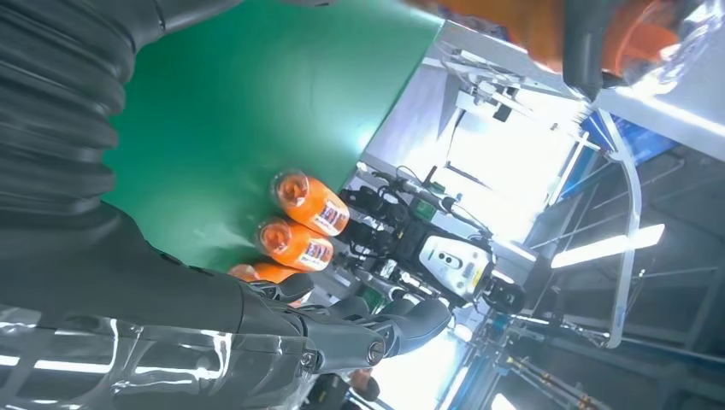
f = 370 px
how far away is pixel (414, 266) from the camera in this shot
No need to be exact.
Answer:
1.6 meters
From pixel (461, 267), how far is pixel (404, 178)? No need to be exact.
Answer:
0.4 meters
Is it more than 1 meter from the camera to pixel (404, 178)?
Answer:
Yes
